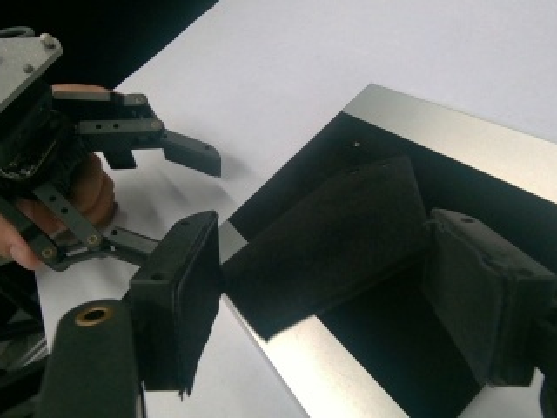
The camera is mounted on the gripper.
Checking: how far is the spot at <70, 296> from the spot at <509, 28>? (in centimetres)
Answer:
Approximately 33.6 cm.
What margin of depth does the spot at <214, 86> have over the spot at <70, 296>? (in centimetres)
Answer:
Approximately 8.5 cm.
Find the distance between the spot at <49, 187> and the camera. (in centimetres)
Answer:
Approximately 21.5 cm.
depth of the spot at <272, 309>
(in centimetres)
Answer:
Approximately 11.3 cm.
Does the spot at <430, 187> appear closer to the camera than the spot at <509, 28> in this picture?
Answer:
Yes.
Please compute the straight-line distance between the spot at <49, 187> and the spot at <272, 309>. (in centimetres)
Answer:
Approximately 16.8 cm.
